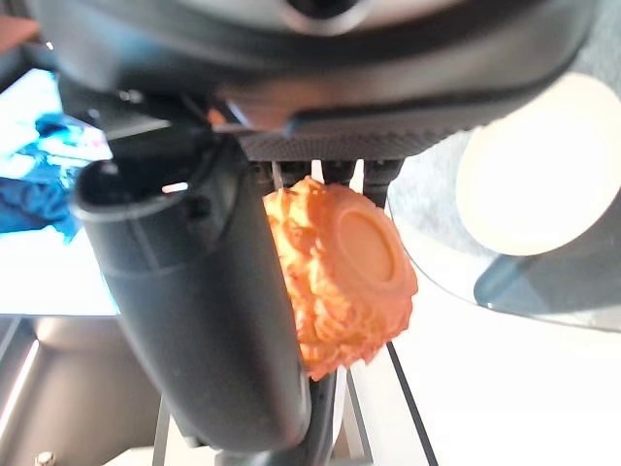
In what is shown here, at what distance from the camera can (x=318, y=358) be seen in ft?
0.366

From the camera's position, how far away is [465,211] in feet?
1.217

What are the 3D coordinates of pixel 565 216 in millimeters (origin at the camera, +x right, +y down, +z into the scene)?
(233, -23, 266)

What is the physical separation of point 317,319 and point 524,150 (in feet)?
1.087

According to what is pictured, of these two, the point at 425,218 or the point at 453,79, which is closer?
the point at 453,79

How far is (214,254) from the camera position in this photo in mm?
52

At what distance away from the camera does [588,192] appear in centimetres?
25.0

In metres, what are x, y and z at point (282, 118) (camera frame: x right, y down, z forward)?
(-0.005, -0.022, 0.053)

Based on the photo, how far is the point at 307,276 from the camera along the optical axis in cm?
10.7

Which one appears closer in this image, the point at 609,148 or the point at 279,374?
the point at 279,374

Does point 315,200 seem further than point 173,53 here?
Yes

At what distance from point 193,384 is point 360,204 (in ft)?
0.297

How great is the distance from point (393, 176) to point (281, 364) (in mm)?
95

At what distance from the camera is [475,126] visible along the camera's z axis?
0.059 metres

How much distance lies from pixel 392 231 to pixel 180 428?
0.103m

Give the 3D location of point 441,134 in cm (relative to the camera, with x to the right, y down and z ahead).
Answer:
(3.0, -2.4, 6.6)

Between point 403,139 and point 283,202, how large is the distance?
5.9 cm

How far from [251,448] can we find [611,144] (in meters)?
0.336

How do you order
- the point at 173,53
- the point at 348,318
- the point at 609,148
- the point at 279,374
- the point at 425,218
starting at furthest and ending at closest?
the point at 425,218 > the point at 609,148 > the point at 348,318 > the point at 279,374 > the point at 173,53

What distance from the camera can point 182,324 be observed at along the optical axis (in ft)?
0.184

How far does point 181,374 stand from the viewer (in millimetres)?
62

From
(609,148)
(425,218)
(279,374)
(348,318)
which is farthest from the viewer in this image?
(425,218)

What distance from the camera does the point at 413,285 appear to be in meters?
0.125
